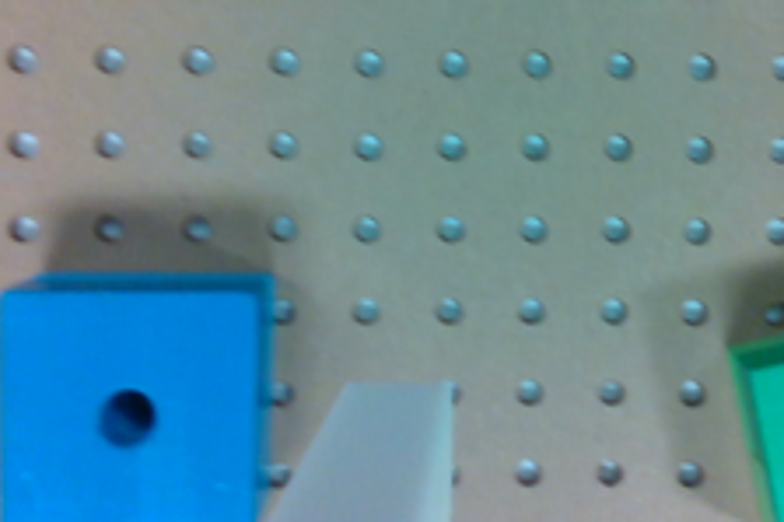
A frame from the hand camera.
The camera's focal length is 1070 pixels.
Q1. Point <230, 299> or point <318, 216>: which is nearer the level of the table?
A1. It's point <318, 216>.

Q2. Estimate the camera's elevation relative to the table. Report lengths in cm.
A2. It's 32.5 cm up.

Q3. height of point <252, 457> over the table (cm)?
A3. Its height is 2.9 cm.

